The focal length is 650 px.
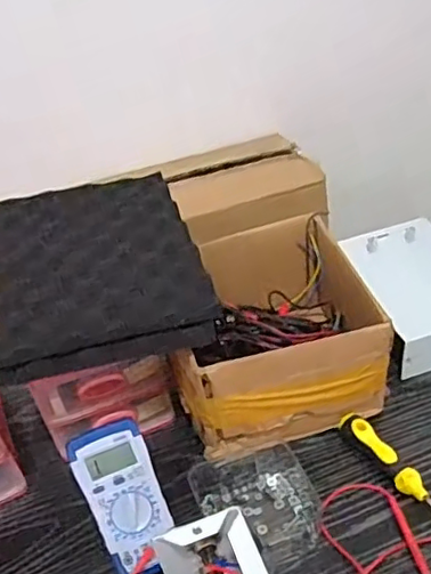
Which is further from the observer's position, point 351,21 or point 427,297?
point 351,21

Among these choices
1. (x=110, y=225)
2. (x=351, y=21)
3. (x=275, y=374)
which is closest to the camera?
(x=275, y=374)

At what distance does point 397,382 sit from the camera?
0.72m

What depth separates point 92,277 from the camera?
0.63m

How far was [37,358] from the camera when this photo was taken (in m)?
0.57

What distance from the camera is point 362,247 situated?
82.1cm

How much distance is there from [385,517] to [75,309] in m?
0.35

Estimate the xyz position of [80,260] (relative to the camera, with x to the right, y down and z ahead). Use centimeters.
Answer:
(-13.0, -2.2, 65.0)

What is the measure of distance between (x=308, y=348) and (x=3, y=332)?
27.6cm

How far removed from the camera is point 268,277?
2.589 feet

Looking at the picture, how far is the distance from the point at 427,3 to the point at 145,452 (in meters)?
1.21

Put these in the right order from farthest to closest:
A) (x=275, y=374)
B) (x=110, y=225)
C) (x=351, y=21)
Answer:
(x=351, y=21), (x=110, y=225), (x=275, y=374)

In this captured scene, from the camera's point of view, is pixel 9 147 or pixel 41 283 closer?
pixel 41 283

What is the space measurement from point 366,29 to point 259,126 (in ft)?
0.95

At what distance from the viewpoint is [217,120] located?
1.49m

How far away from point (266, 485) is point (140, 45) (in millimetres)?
1085

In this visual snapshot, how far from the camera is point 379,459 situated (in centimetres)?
62.6

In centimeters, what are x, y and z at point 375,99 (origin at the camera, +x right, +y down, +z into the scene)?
(35.3, -40.1, 150.2)

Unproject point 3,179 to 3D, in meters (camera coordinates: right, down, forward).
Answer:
(-0.475, -0.232, 1.553)

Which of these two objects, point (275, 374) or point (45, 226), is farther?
point (45, 226)

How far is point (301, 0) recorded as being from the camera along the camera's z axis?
4.634 feet

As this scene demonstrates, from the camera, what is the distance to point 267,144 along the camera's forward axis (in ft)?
3.91

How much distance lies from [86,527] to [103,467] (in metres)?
0.09
